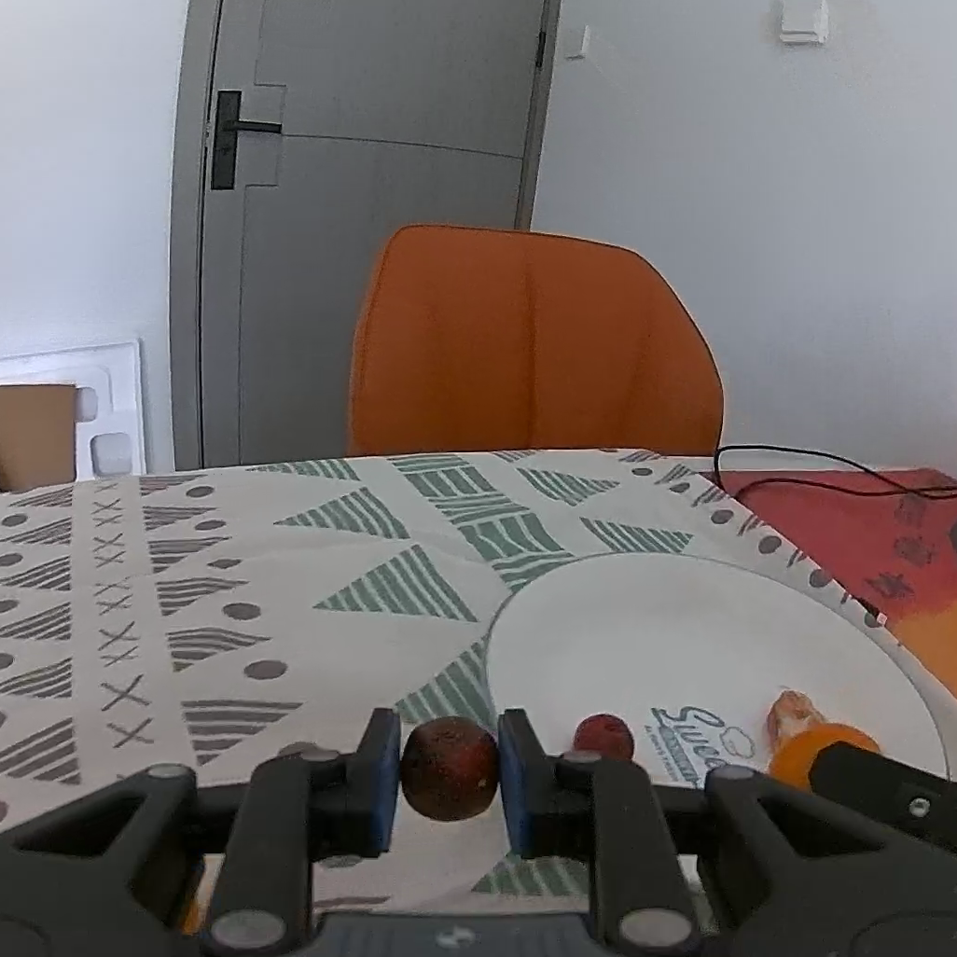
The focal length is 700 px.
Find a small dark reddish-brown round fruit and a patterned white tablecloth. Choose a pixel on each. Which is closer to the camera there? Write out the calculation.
Small dark reddish-brown round fruit: pixel (449, 767), depth ≈ 12.7 cm
Patterned white tablecloth: pixel (88, 611), depth ≈ 31.2 cm
Comparison: 12.7 < 31.2
Closer: small dark reddish-brown round fruit
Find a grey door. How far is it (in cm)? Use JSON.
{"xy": [367, 173], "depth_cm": 143.7}
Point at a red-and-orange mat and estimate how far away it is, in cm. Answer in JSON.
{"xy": [955, 620], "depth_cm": 41.7}
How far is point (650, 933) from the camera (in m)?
0.059
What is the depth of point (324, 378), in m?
1.663
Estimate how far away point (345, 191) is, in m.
1.442
